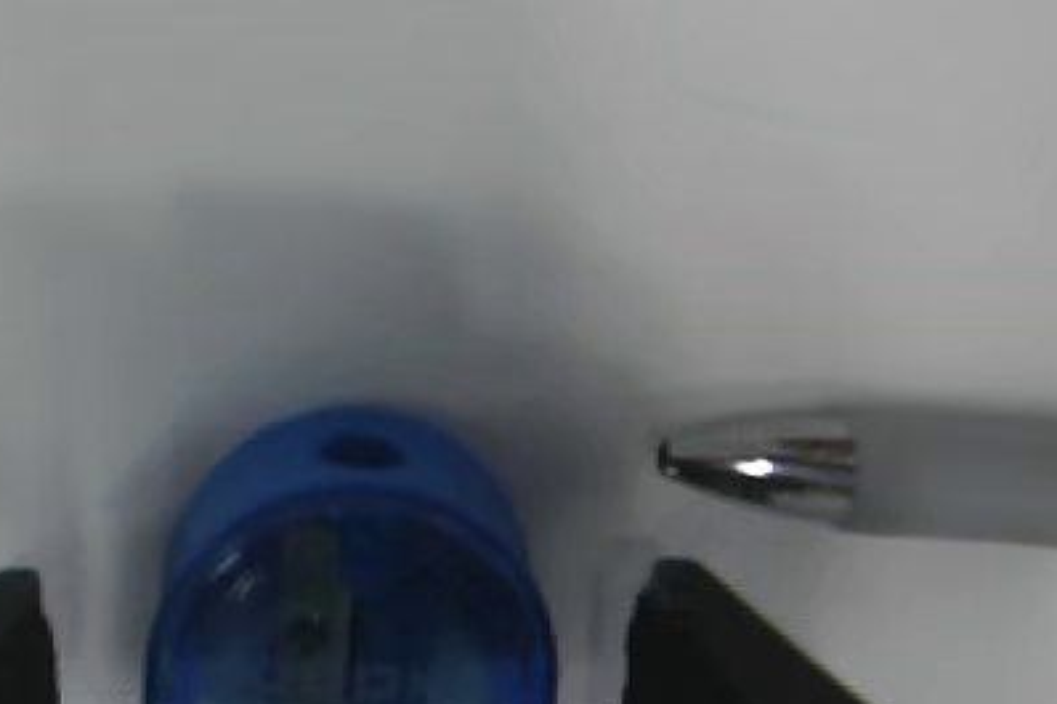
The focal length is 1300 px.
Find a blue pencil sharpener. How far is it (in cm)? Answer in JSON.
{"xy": [351, 697], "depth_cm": 11.4}
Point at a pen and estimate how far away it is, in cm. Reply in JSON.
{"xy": [941, 474], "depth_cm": 11.9}
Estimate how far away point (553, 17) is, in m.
0.116
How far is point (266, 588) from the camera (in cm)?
11.1
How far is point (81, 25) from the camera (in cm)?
11.6
